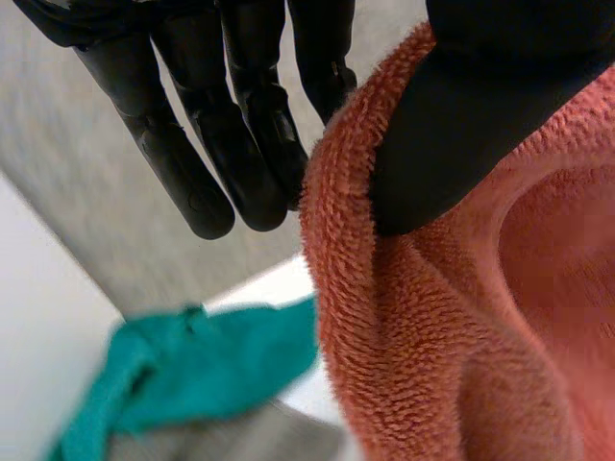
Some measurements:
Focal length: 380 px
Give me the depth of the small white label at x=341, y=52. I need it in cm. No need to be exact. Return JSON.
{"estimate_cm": null}
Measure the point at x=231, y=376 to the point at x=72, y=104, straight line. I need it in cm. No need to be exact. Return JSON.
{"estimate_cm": 48}
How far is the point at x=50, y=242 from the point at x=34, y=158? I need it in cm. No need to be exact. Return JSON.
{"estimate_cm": 13}
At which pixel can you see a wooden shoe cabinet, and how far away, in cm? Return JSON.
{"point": null, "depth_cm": null}
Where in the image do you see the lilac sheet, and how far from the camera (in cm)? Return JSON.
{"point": null, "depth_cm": null}
